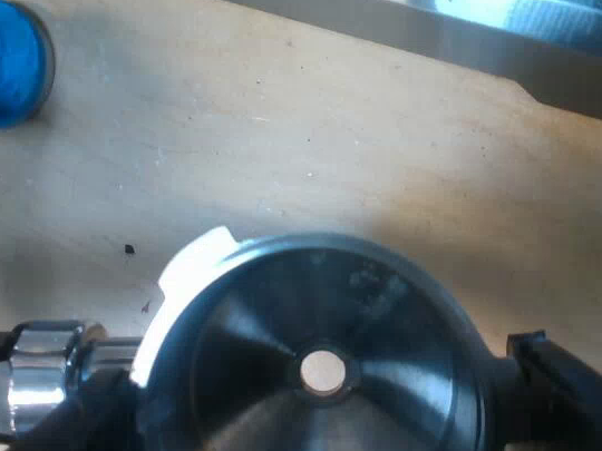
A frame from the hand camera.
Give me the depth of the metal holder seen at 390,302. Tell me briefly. Its depth is about 12.6 cm.
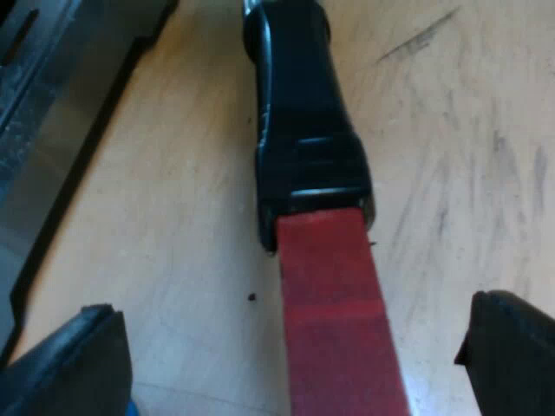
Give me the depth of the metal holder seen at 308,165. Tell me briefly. Its depth is about 11.3 cm.
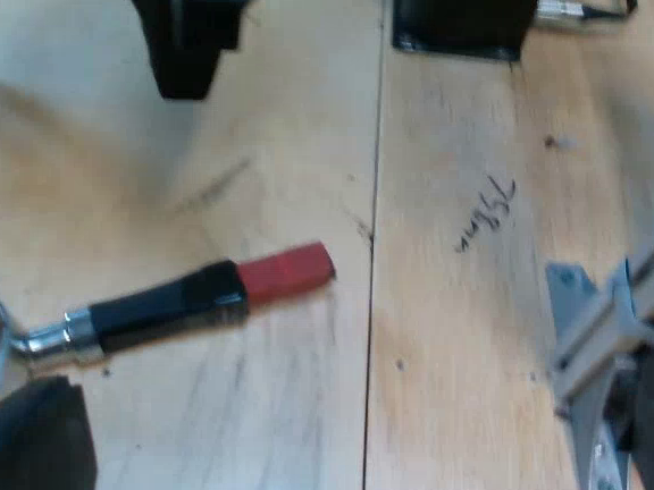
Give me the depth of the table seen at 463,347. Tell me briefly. Its depth is about 35.6 cm.
